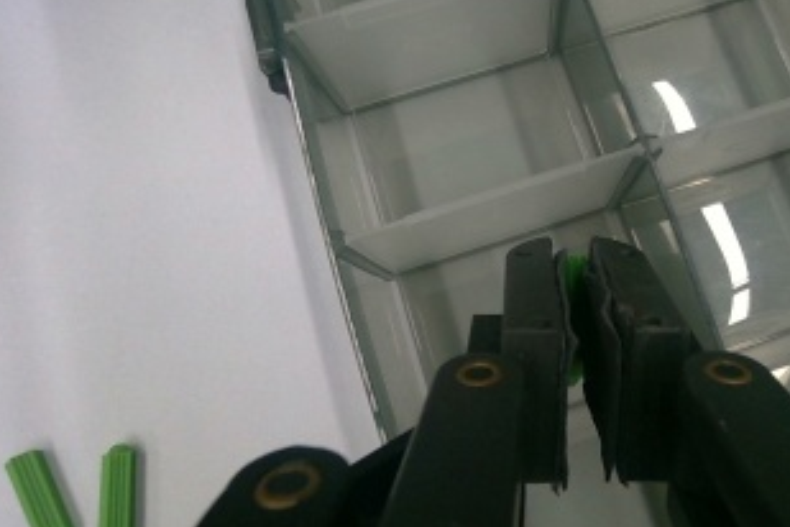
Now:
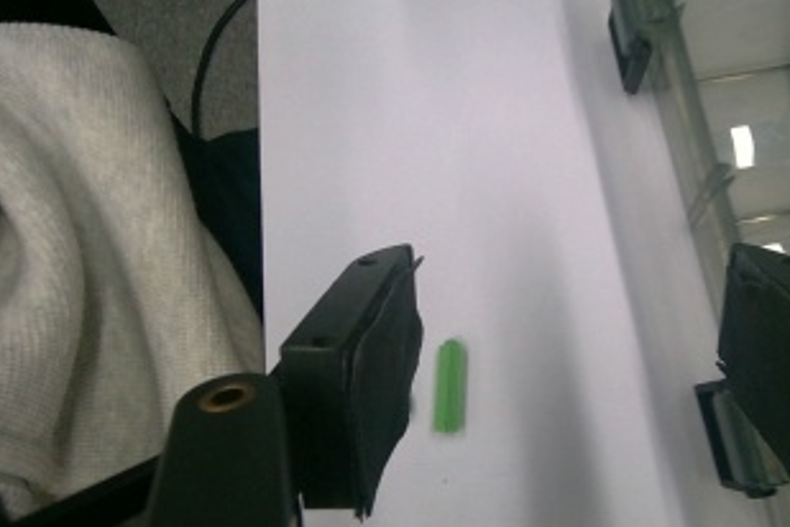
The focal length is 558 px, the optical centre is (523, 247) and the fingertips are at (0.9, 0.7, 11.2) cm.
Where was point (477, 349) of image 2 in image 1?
[156, 448]
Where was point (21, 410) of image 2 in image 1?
out of view
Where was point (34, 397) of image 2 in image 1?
out of view
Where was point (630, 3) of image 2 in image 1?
[253, 30]
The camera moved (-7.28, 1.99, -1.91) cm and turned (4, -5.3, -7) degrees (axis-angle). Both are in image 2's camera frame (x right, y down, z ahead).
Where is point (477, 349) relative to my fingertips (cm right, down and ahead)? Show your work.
Same point in image 1: (156, 448)
Lens distortion: small
With the camera's turn undone = (156, 448) rotated by (-4, 5.3, 7) degrees = (195, 438)
Parallax in x = 195 - 477 = -282 px
Pixels from centre = 195 - 523 = -328 px
Depth = (focal length * move right - pixels from centre * move ahead) / parallax = (558 * (-7.28) - (-328) * (-1.91)) / (-282) = (-4062.24 - 626.48) / (-282) = -4688.72 / (-282) = 16.6 cm
Right of the camera = (x - centre x) * depth / focal length = (477 - 523) * 16.6 / 558 = -1.4 cm
Down from the camera = (y - centre y) * depth / focal length = (349 - 247) * 16.6 / 558 = 3.0 cm
From the fingertips = (right, down, depth) - fingertips = (-1.4, 3.0, 16.6) - (0.9, 0.7, 11.2) = (-2.3, 2.3, 5.4) cm
If I closed now, would that point be between the fingertips? no
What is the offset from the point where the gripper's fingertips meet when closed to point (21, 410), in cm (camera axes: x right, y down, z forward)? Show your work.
Same point in image 1: out of view, so can't triangulate
Depth: about 15.6 cm
Right of the camera: about -14.2 cm
Down from the camera: about 4.6 cm
From the fingertips = (right, down, depth) - fingertips = (-14.2, 4.6, 15.6) - (0.9, 0.7, 11.2) = (-15.1, 3.9, 4.4) cm
If I closed now, would that point be between the fingertips? no
